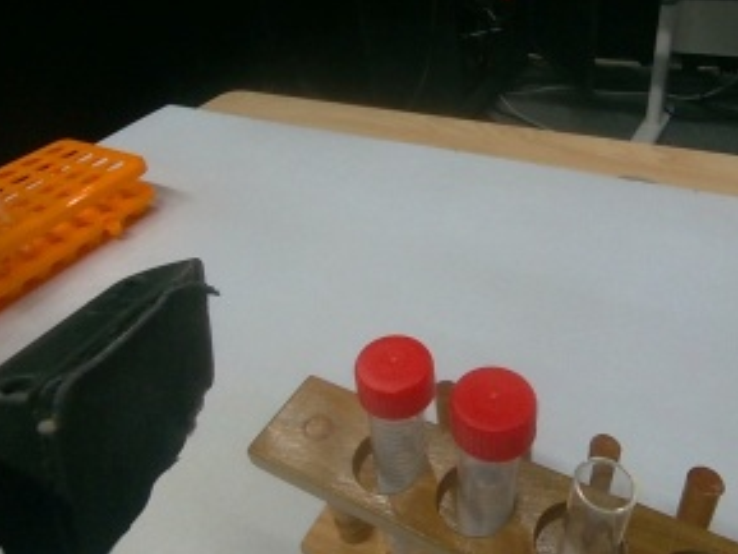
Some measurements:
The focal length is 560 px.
<question>On a centred gripper, which side is a bumper pad against the red cap at <494, 399> least needed, right or left?
A. left B. right</question>
<answer>A.</answer>
<question>Which of the image's two halves, right or left, should you print if you want the red cap at <494, 399> in the print?
A. left B. right</question>
<answer>B.</answer>
